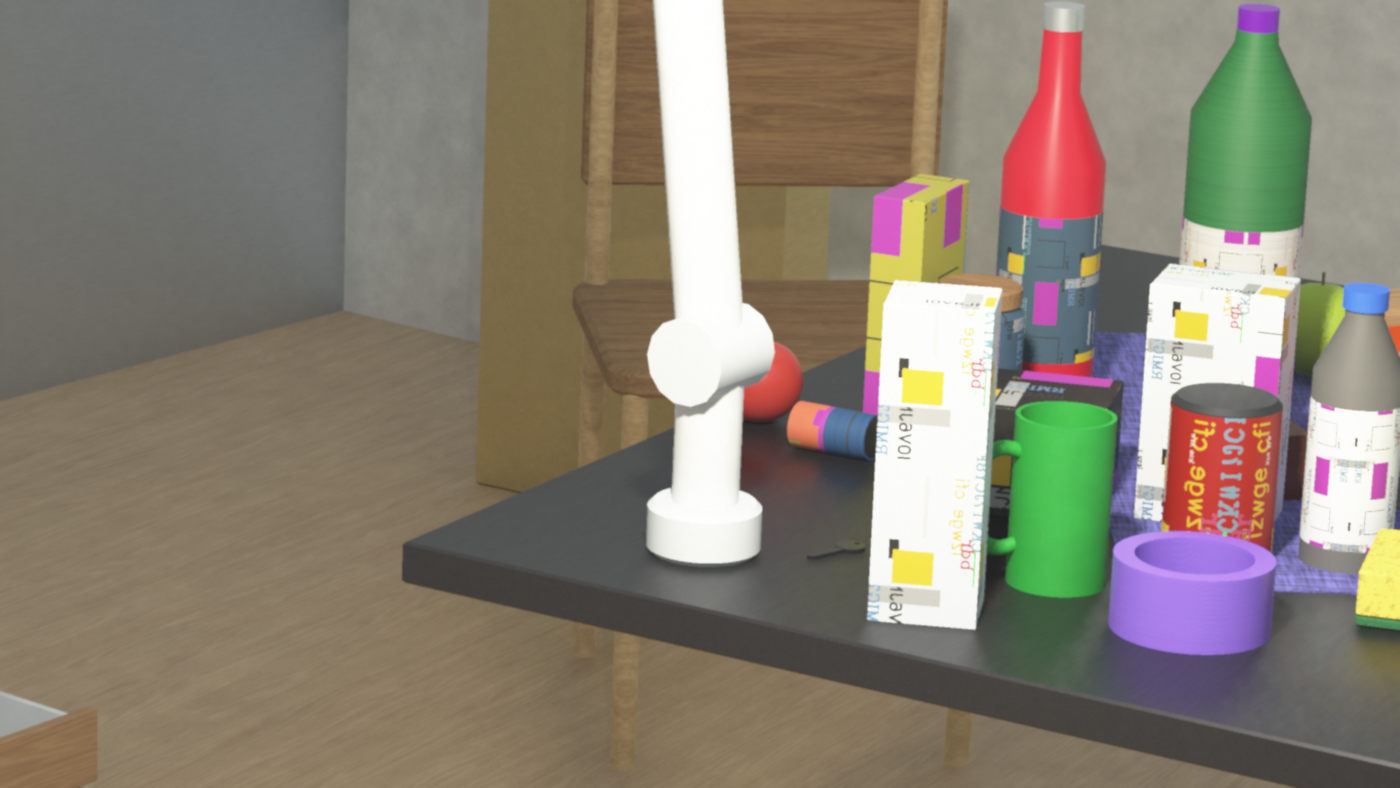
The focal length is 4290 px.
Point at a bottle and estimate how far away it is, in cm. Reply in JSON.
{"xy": [1352, 437], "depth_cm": 280.6}
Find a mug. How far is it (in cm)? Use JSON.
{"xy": [1058, 498], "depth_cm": 274.4}
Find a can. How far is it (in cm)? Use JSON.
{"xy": [1222, 461], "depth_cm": 280.3}
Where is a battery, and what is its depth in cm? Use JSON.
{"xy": [833, 430], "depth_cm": 303.8}
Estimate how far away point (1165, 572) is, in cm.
266.3
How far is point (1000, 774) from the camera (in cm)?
480.4
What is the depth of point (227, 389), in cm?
620.3
